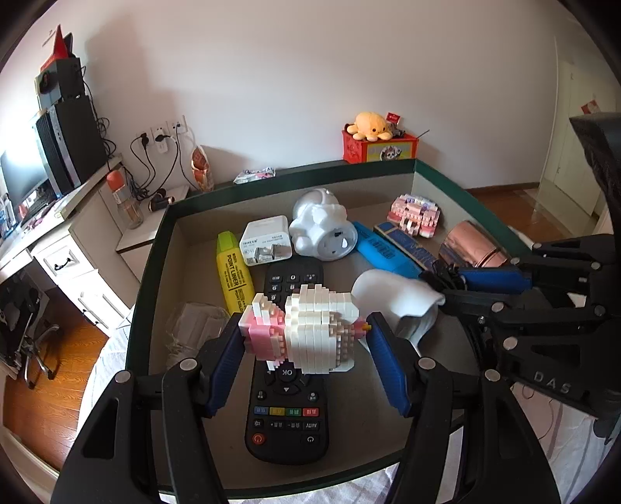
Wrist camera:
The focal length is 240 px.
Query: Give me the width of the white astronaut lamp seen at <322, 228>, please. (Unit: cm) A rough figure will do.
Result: approximately 5 cm
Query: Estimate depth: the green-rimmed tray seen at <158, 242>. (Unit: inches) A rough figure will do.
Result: approximately 7 in
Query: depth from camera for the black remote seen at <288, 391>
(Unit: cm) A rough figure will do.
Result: approximately 11 cm
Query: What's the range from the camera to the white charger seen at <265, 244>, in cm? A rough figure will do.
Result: approximately 18 cm
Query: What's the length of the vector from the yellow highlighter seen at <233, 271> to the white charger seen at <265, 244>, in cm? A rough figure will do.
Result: approximately 4 cm
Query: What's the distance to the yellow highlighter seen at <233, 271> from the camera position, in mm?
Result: approximately 187 mm
